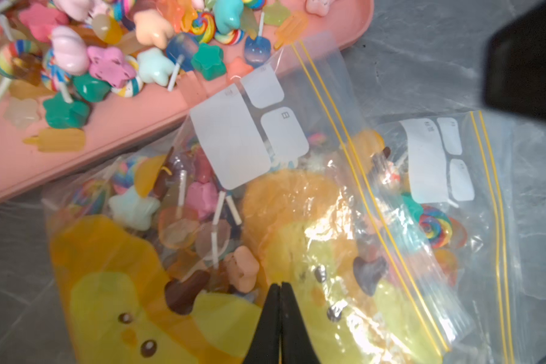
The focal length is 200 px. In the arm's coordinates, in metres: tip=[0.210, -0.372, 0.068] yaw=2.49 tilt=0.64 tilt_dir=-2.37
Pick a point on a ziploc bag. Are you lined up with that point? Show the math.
Ziploc bag: pixel (248, 195)
Where the gripper would land, going straight down: (280, 289)
Gap right in the image ≈ -0.016 m
Gap up in the image ≈ 0.043 m
Image right, in the arm's axes = (cos(yaw), sin(yaw)) = (cos(2.49), sin(2.49)) = (-0.795, 0.606)
Image up, in the arm's axes = (-sin(yaw), cos(yaw)) = (-0.606, -0.795)
Move = gap right × image right + gap up × image up = -0.016 × (-0.795, 0.606) + 0.043 × (-0.606, -0.795) = (-0.013, -0.044) m
Goal = tip + move = (0.210, -0.372) + (-0.013, -0.044) = (0.197, -0.416) m
Length of the move = √((-0.013)² + (-0.044)²) = 0.046 m
Lined up (within 0.02 m)? 0.046 ≥ 0.02, so no
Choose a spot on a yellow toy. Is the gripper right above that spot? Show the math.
Yellow toy: pixel (122, 284)
Where the gripper would land, going straight down: (280, 289)
Gap right in the image ≈ -0.076 m
Gap up in the image ≈ 0.004 m
Image right, in the arm's axes = (cos(yaw), sin(yaw)) = (cos(2.49), sin(2.49)) = (-0.795, 0.606)
Image up, in the arm's axes = (-sin(yaw), cos(yaw)) = (-0.606, -0.795)
Move = gap right × image right + gap up × image up = -0.076 × (-0.795, 0.606) + 0.004 × (-0.606, -0.795) = (0.058, -0.049) m
Goal = tip + move = (0.210, -0.372) + (0.058, -0.049) = (0.268, -0.421) m
Length of the move = √(0.058² + (-0.049)²) = 0.076 m
Lined up (within 0.02 m)? 0.076 ≥ 0.02, so no
